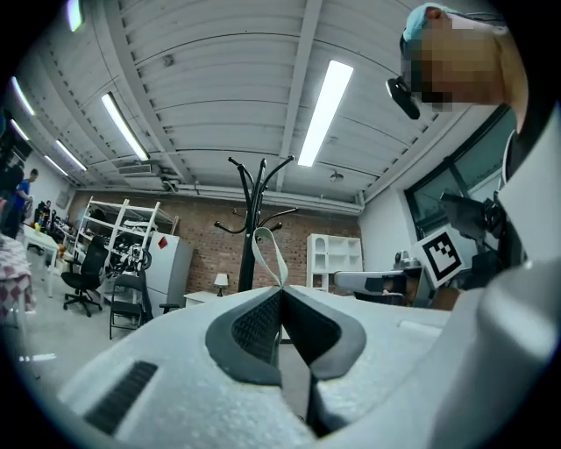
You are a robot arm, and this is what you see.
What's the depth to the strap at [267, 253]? 2.37 meters
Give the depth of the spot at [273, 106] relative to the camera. 1.26 meters
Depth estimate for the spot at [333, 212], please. 2.83 meters
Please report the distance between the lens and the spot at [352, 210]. 2.59 meters
